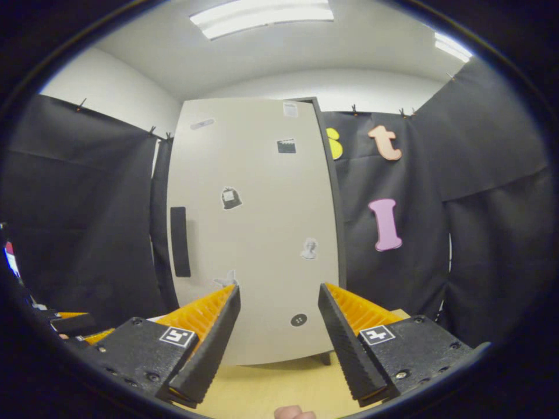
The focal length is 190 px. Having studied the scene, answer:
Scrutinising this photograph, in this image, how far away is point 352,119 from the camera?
3.746 feet

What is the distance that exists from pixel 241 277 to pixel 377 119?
1401 mm

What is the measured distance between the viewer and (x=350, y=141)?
1095 mm

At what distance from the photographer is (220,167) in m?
0.396

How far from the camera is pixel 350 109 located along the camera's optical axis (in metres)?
1.186

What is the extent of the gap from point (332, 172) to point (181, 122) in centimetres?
41.4

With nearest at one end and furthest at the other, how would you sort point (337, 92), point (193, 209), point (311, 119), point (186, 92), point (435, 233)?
point (193, 209) → point (311, 119) → point (435, 233) → point (337, 92) → point (186, 92)

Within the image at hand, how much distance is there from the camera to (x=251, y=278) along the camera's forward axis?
37.6cm

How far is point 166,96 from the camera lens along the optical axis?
1570 mm

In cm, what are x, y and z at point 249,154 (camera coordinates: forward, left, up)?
(41.6, 6.9, 14.6)

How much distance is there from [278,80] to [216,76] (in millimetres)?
775

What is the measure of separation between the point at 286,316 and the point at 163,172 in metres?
1.302

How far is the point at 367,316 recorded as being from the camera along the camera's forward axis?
0.089 meters

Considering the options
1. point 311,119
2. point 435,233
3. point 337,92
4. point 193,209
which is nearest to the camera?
point 193,209

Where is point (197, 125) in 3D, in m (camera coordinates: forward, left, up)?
(0.395, 0.205, 0.240)

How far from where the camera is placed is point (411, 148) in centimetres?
96.1

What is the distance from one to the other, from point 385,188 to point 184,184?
1.020 metres

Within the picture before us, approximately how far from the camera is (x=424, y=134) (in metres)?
0.890

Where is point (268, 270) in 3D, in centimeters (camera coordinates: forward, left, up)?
(38.7, 2.3, -15.0)

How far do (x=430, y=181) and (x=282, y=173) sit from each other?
104.8 cm

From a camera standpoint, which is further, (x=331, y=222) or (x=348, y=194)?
(x=348, y=194)

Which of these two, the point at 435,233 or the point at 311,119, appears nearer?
the point at 311,119

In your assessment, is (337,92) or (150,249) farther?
(337,92)
